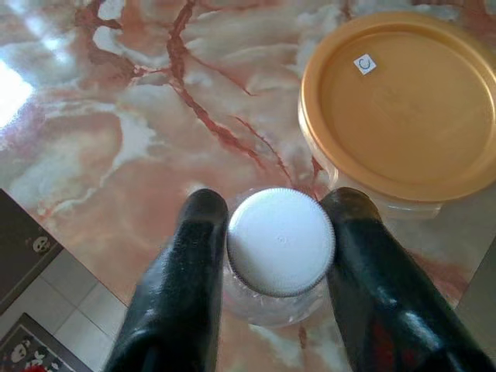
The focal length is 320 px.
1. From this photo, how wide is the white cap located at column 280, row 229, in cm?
2.8
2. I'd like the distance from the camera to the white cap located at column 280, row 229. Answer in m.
0.084
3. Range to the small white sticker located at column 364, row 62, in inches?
8.0
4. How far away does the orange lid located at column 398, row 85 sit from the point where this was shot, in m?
0.201
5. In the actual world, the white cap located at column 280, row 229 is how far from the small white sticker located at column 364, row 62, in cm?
16.5
